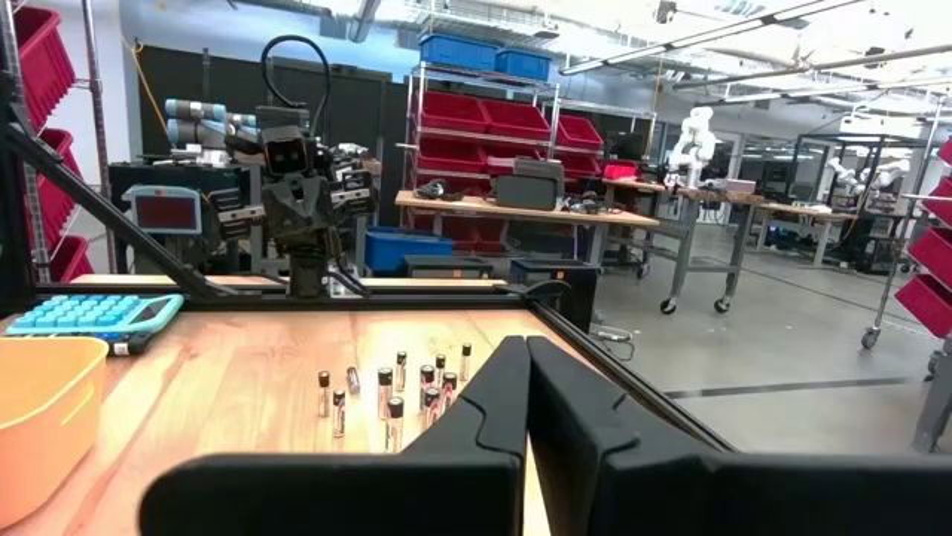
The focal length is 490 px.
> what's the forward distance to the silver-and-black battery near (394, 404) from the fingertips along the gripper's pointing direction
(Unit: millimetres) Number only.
227
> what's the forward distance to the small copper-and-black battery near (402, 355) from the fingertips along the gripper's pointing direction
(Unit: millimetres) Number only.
336
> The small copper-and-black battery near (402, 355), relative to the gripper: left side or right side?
left
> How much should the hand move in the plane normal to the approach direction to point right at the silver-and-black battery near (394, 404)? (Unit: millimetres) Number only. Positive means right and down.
(-79, 177)
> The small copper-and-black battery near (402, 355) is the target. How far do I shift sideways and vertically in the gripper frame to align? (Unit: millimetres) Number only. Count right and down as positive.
(-90, 195)
